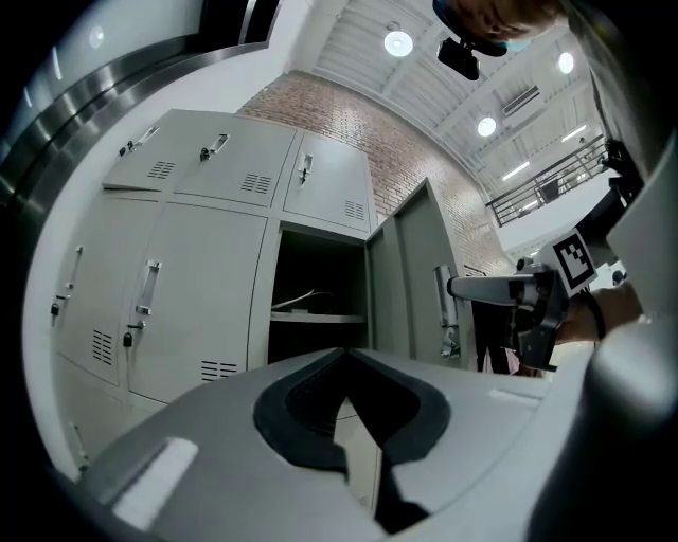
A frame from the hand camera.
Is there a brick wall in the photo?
Yes, a brick wall rises behind the cabinets.

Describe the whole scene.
A wide fisheye view shows a bank of light grey metal lockers with handles, keys and vent slots. One locker is open, showing a dark inside with a shelf, and a person is partly visible on the right near a second gripper device with a black-and-white square marker. Behind them are a brick wall and a high white ceiling with bright lights.

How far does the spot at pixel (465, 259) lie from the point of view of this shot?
about 161.2 cm

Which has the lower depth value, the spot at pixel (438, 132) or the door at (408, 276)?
the door at (408, 276)

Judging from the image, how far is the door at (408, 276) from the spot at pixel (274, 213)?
about 33.9 cm

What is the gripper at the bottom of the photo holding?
The gripper at the bottom doesn't appear to be holding anything.

